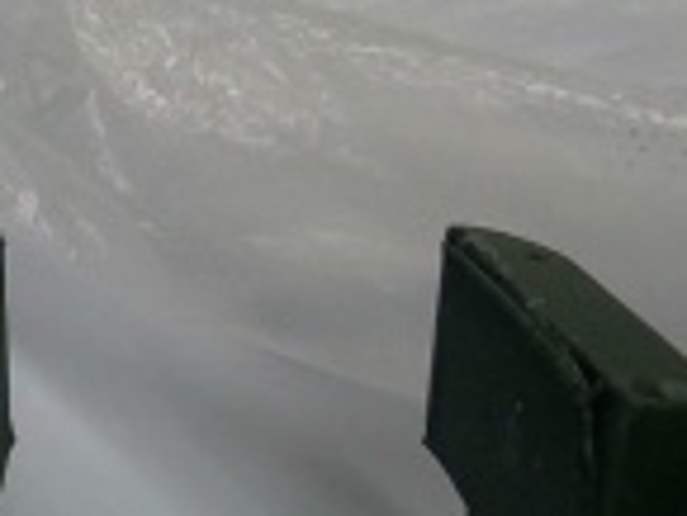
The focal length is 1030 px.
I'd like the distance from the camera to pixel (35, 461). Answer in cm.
Its depth is about 14.0 cm.
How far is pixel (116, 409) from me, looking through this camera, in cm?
Its depth is about 14.3 cm.
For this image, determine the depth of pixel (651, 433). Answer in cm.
7.3 cm, roughly.
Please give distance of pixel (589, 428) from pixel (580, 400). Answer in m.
Close to 0.002 m.
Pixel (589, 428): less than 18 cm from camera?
yes
